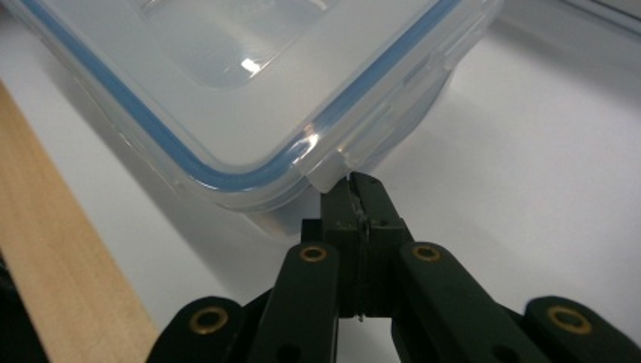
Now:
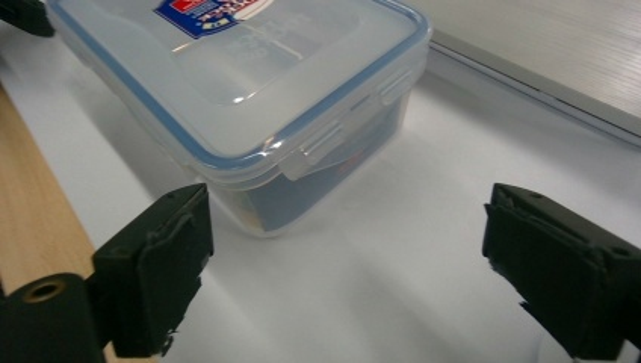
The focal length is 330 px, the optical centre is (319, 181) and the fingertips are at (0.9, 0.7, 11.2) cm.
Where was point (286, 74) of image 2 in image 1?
[306, 36]
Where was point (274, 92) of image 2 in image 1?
[292, 65]
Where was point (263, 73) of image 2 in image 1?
[273, 34]
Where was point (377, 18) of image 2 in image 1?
out of view
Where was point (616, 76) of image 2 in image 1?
out of view
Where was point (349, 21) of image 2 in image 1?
out of view
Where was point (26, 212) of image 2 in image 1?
[25, 194]
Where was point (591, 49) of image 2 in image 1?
out of view
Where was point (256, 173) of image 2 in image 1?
[277, 191]
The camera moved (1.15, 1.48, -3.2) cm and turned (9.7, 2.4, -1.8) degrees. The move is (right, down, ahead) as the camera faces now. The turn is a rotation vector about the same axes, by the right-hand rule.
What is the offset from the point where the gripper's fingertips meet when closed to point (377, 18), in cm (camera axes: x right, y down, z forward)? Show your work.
In image 1: out of view, so can't triangulate
Depth ≈ 15.1 cm
Right of the camera = (x - centre x) × depth / focal length = (377 - 319) × 15.1 / 330 = 2.7 cm
Down from the camera = (y - centre y) × depth / focal length = (18 - 181) × 15.1 / 330 = -7.5 cm
Offset = (right, down, depth) - fingertips = (2.7, -7.5, 15.1) - (0.9, 0.7, 11.2) = (1.8, -8.2, 3.9) cm
If I closed now, would that point be between the fingertips? no
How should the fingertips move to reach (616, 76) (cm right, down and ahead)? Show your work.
In image 1: out of view, so can't triangulate
Depth ≈ 19.1 cm
Right of the camera = (x - centre x) × depth / focal length = (616 - 319) × 19.1 / 330 = 17.2 cm
Down from the camera = (y - centre y) × depth / focal length = (76 - 181) × 19.1 / 330 = -6.1 cm
Offset = (right, down, depth) - fingertips = (17.2, -6.1, 19.1) - (0.9, 0.7, 11.2) = (16.3, -6.8, 7.9) cm
If I closed now, would that point be between the fingertips? no
